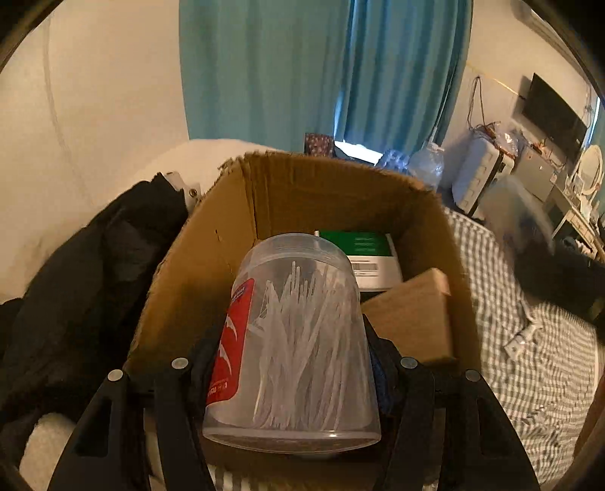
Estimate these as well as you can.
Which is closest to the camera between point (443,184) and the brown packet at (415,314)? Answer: The brown packet at (415,314)
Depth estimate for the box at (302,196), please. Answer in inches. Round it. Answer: 11 inches
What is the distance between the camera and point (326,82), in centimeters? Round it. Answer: 132 centimeters
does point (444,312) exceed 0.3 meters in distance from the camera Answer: No
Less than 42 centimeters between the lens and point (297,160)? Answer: Yes
